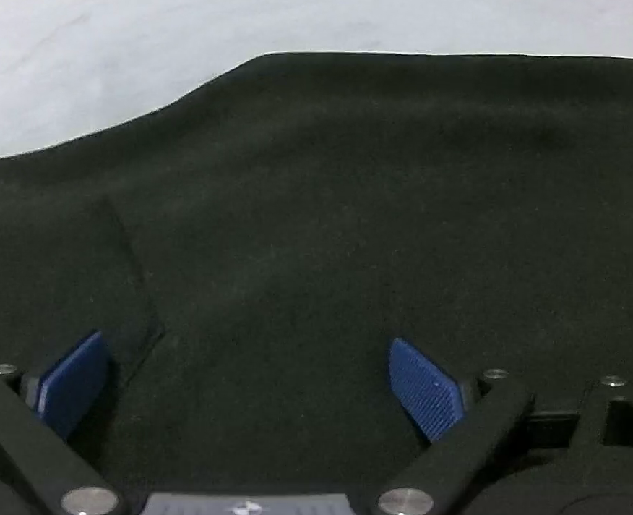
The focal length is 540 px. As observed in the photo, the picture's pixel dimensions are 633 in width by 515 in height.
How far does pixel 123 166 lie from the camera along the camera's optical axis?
0.215 meters

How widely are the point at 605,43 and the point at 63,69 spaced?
0.414m

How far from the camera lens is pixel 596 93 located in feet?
0.764

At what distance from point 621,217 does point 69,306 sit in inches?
7.91

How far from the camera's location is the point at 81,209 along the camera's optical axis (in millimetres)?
188

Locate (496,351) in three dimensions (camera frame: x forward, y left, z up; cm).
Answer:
(15.1, -5.3, -2.8)

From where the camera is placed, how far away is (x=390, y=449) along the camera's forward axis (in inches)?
5.02

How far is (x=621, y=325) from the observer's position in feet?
0.502

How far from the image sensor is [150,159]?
0.218 meters

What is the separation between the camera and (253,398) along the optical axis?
0.464 ft

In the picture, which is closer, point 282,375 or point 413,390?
point 413,390

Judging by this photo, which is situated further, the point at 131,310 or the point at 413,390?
the point at 131,310

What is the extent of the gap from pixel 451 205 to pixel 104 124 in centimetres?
20.1

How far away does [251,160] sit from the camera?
21.2 cm

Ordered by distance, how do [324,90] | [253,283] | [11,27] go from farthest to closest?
1. [11,27]
2. [324,90]
3. [253,283]

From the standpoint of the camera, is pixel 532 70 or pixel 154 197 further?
pixel 532 70

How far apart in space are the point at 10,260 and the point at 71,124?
0.160 meters

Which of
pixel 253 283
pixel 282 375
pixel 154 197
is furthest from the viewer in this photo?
pixel 154 197

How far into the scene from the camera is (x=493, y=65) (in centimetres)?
23.8

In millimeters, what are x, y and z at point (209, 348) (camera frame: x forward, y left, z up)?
(151, 30, -26)

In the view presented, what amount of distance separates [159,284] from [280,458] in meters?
0.073

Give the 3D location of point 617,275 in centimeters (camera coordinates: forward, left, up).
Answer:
(16.8, -10.6, -0.8)

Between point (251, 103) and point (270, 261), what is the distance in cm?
9.1
